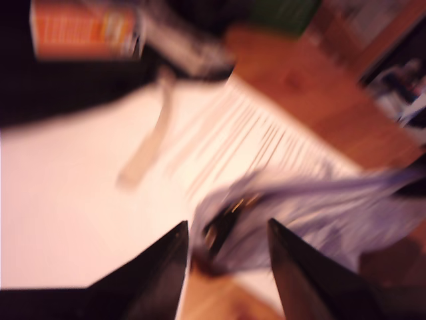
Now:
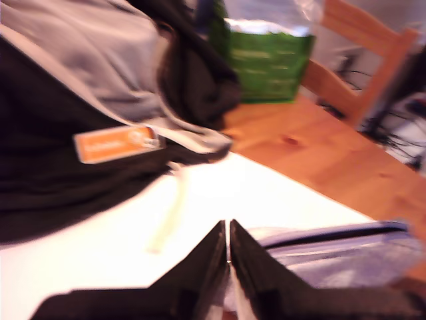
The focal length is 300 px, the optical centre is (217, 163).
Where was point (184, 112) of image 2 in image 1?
[182, 9]
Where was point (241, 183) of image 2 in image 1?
[243, 112]
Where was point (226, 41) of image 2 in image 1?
out of view
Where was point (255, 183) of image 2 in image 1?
[257, 116]
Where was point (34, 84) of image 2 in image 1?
out of view
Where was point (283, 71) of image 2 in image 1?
out of view
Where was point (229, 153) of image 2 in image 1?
[229, 75]
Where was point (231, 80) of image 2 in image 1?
out of view
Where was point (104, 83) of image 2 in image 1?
out of view
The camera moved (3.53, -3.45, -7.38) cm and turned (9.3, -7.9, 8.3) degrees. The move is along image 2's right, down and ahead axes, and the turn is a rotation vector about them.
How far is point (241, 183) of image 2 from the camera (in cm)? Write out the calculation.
Same point in image 1: (243, 112)
Lens distortion: small
Corrected for the turn = (243, 112) rotated by (-9.3, 7.9, -8.3) degrees = (280, 154)
Shift in x = 280 - 241 = 39 px
Pixels from centre = 280 - 217 = 63 px
Depth = (focal length * move right - pixels from centre * move ahead) / shift = (300 * 3.53 - 63 * (-7.38)) / 39 = (1059 - (-464.94)) / 39 = 1523.94 / 39 = 39.1 cm
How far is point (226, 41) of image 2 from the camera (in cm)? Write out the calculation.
Same point in image 1: out of view, so can't triangulate
Depth by eye ≈ 46.4 cm
